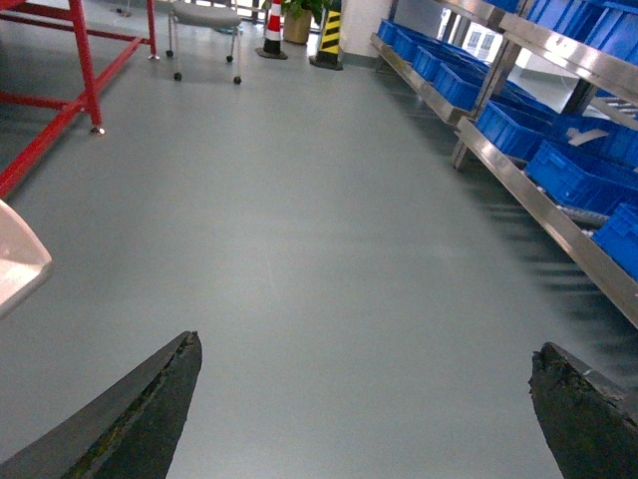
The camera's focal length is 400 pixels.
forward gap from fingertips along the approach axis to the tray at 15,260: 9.3 cm
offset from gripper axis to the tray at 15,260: Left: 16.8 cm, down: 3.7 cm
